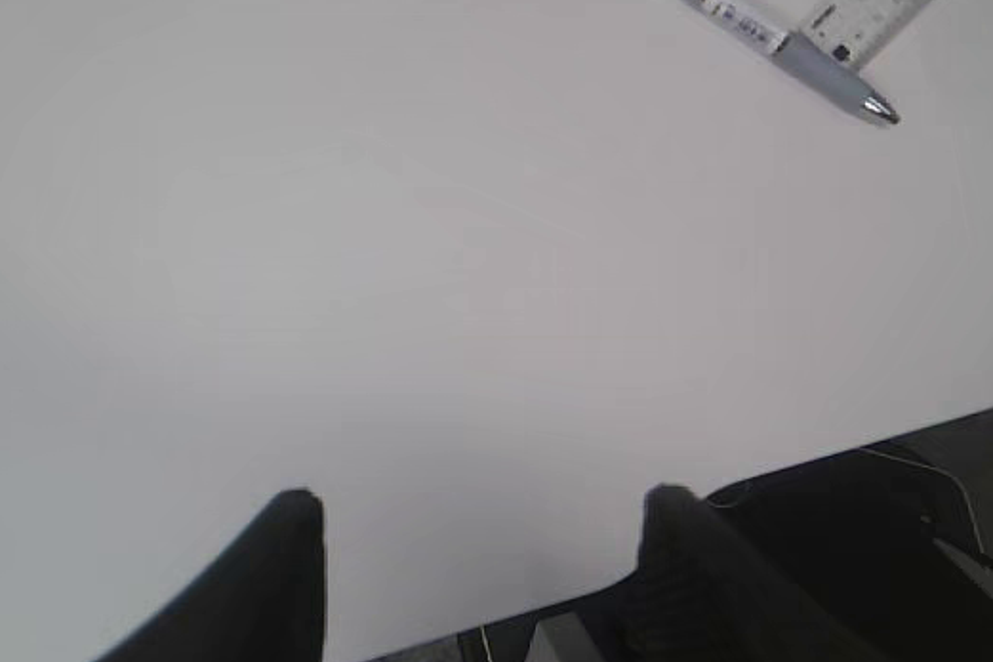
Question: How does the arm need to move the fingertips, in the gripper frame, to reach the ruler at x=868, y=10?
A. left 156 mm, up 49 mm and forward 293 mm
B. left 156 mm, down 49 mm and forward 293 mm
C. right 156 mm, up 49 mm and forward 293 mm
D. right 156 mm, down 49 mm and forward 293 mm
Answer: C

